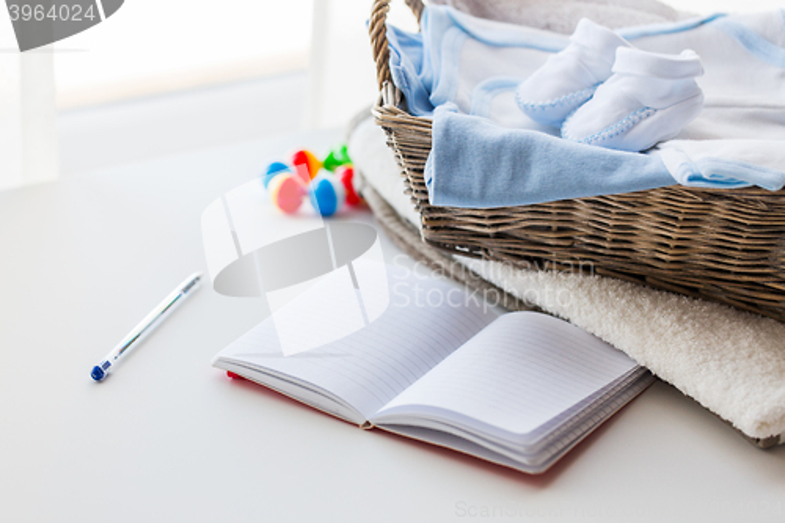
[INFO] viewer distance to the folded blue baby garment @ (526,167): 27 inches
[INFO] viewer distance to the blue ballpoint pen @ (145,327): 29 inches
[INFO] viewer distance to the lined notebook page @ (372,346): 27 inches
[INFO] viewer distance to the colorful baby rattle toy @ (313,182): 36 inches
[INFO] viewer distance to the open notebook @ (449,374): 26 inches
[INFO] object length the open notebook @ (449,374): 10 inches
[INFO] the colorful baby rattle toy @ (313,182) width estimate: 3 inches
